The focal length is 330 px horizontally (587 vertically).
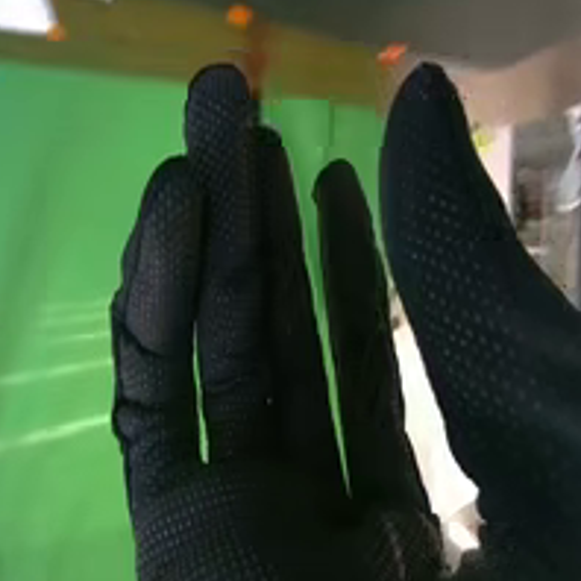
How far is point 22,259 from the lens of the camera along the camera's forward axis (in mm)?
989

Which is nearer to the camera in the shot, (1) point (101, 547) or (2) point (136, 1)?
(2) point (136, 1)

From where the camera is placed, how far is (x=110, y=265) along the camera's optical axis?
1100mm

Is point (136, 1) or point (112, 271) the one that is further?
point (112, 271)

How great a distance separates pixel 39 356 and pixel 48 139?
38.3cm

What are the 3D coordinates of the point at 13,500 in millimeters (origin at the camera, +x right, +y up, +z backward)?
(-860, -366, -1006)

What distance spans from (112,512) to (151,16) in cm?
116.9

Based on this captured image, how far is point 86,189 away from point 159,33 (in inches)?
37.55

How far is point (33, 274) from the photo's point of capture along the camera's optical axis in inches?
39.55

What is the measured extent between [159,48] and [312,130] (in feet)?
3.240

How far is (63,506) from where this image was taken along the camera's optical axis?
1074 millimetres

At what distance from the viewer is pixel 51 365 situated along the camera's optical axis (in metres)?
1.038

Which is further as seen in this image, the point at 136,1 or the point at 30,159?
the point at 30,159

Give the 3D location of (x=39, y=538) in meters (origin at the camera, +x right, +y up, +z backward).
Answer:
(-0.807, -0.449, -1.046)

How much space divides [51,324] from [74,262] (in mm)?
129

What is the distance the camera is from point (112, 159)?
1083 millimetres

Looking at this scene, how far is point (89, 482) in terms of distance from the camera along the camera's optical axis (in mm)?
1108

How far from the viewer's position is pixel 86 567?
111.7cm

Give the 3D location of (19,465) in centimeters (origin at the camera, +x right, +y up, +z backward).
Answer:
(-84.5, -30.6, -101.0)

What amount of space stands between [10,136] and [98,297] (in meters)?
0.357

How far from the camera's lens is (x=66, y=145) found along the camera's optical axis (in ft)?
3.366
